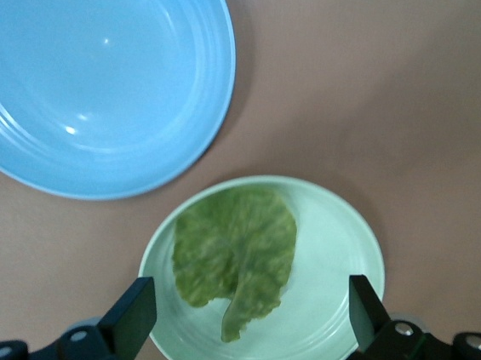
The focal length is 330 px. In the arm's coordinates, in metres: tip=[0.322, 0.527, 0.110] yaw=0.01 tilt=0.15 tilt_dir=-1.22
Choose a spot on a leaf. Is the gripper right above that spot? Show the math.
Leaf: at (235, 235)
Spot straight below the gripper: (253, 204)
Error right in the image ≈ -0.015 m
Error up in the image ≈ -0.026 m
Image right, in the arm's axes = (cos(yaw), sin(yaw)) = (cos(0.01), sin(0.01)) = (1.000, 0.010)
Image up, in the arm's axes = (-sin(yaw), cos(yaw)) = (-0.010, 1.000)
Move = error right * image right + error up * image up = -0.015 * (1.000, 0.010) + (-0.026) * (-0.010, 1.000) = (-0.015, -0.026) m
New position = tip + move = (0.322, 0.527) + (-0.015, -0.026) = (0.307, 0.501) m
Distance to move = sqrt((-0.015)^2 + (-0.026)^2) = 0.030 m
Lined up (within 0.02 m)? 0.030 >= 0.02, so no
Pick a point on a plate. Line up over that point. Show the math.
Plate: at (309, 328)
Spot straight below the gripper: (253, 204)
Error right in the image ≈ 0.047 m
Error up in the image ≈ -0.124 m
Image right, in the arm's axes = (cos(yaw), sin(yaw)) = (cos(0.01), sin(0.01)) = (1.000, 0.010)
Image up, in the arm's axes = (-sin(yaw), cos(yaw)) = (-0.010, 1.000)
Move = error right * image right + error up * image up = 0.047 * (1.000, 0.010) + (-0.124) * (-0.010, 1.000) = (0.048, -0.124) m
New position = tip + move = (0.322, 0.527) + (0.048, -0.124) = (0.370, 0.403) m
Distance to move = sqrt(0.048^2 + (-0.124)^2) = 0.133 m
Already lined up (within 0.02 m)? 0.133 >= 0.02, so no
